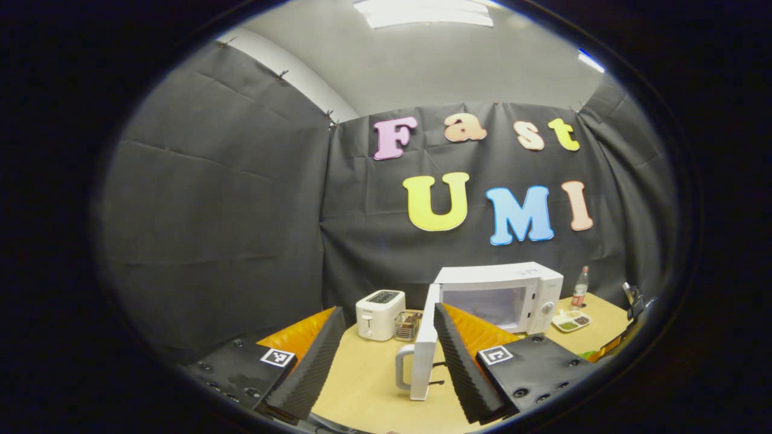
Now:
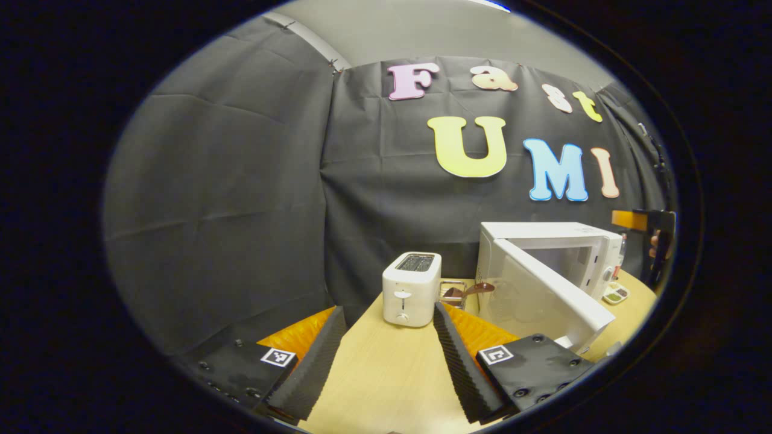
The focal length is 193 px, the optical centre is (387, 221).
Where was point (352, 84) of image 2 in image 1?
[344, 141]
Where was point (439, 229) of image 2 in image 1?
[410, 273]
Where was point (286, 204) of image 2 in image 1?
[293, 250]
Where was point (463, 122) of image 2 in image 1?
[432, 180]
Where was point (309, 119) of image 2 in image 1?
[309, 179]
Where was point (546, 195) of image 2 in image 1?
[507, 239]
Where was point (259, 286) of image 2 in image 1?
[270, 309]
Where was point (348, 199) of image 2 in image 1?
[341, 247]
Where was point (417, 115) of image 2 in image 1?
[396, 175]
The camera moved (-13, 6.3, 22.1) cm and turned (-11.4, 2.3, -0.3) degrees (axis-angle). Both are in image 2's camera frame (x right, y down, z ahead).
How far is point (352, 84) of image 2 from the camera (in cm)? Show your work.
In image 1: (344, 141)
Lens distortion: too large to triangulate
Depth by eye: about 83.7 cm
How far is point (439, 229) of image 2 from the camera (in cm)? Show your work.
In image 1: (410, 273)
Lens distortion: too large to triangulate
Depth by eye: about 75.3 cm
